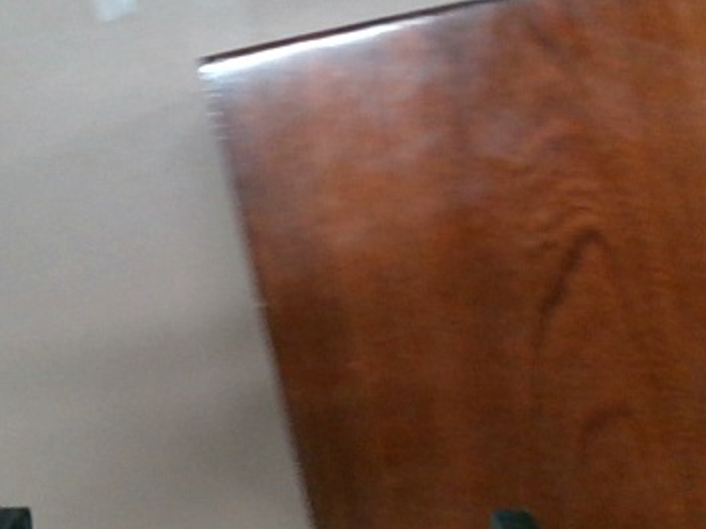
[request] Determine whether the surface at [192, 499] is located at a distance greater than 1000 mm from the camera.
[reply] Nope
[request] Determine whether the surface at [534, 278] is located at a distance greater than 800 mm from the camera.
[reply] Nope
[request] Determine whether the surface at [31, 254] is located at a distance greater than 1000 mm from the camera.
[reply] Nope
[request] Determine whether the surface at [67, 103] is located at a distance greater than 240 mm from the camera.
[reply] Yep
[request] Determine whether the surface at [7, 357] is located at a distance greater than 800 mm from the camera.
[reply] Nope
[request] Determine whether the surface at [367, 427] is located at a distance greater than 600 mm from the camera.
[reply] Nope
